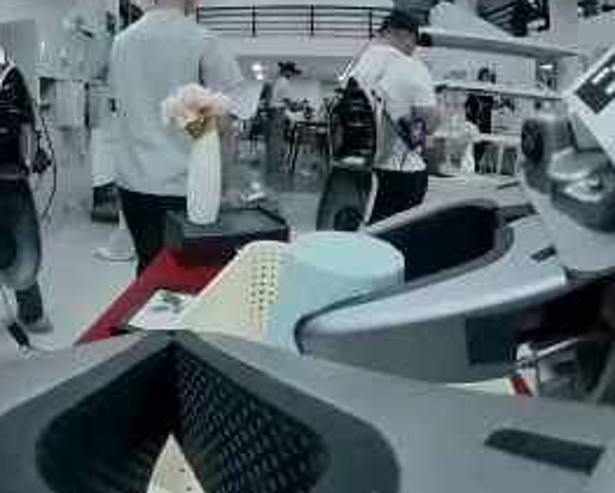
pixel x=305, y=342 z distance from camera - 14 centimeters.
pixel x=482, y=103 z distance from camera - 525 centimeters.
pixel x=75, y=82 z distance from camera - 225 centimeters.
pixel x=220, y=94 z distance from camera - 66 centimeters.
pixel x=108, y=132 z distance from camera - 305 centimeters.
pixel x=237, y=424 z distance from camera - 9 centimeters.
